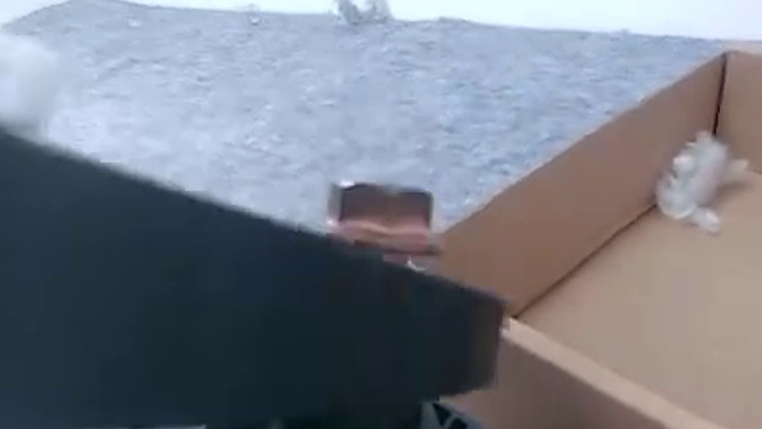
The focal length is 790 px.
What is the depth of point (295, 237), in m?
0.085
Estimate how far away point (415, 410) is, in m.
0.116
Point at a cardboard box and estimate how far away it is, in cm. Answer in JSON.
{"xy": [732, 389], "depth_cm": 18.9}
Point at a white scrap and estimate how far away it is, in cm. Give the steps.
Location: (706, 166)
Edge pixels: (682, 219), (720, 141)
Size in the image = sqrt((720 - 682)^2 + (219 - 141)^2) = 87 px
True size ≈ 2.8 cm
Distance = focal length * true size / size in the image = 790 * 2.8 / 87 = 25.4 cm
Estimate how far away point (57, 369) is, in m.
0.065
